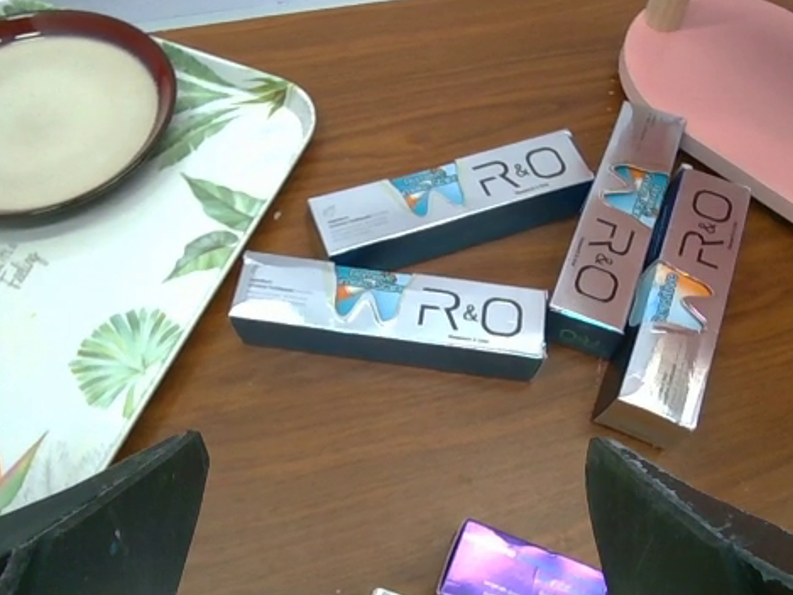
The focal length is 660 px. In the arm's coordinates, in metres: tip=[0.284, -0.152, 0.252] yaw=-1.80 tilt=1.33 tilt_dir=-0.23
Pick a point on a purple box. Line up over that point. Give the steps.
Purple box: pixel (518, 584)
Where the gripper would land: (398, 593)
Error right in the picture ≈ 0.058 m
Error up in the picture ≈ -0.002 m
Picture right, in the arm's axes = (cos(yaw), sin(yaw)) = (cos(-1.80), sin(-1.80)) = (-0.227, -0.974)
Picture up, in the arm's axes = (-sin(yaw), cos(yaw)) = (0.974, -0.227)
Move = error right · picture right + error up · picture up = 0.058 · (-0.227, -0.974) + (-0.002) · (0.974, -0.227) = (-0.015, -0.056) m
New position = tip + move = (0.284, -0.152) + (-0.015, -0.056) = (0.269, -0.208) m
Distance to move = √((-0.015)² + (-0.056)²) = 0.058 m
Lined up to begin with (within 0.02 m)? 0.058 ≥ 0.02, so no
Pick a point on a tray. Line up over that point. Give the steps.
Tray: pixel (31, 343)
Where the gripper would land: (398, 593)
Error right in the picture ≈ -0.229 m
Error up in the picture ≈ 0.142 m
Picture right, in the arm's axes = (cos(yaw), sin(yaw)) = (cos(-1.80), sin(-1.80)) = (-0.227, -0.974)
Picture up, in the arm's axes = (-sin(yaw), cos(yaw)) = (0.974, -0.227)
Move = error right · picture right + error up · picture up = -0.229 · (-0.227, -0.974) + 0.142 · (0.974, -0.227) = (0.190, 0.191) m
New position = tip + move = (0.284, -0.152) + (0.190, 0.191) = (0.474, 0.039) m
Distance to move = √(0.190² + 0.191²) = 0.269 m
Lined up to begin with (within 0.02 m)? 0.269 ≥ 0.02, so no
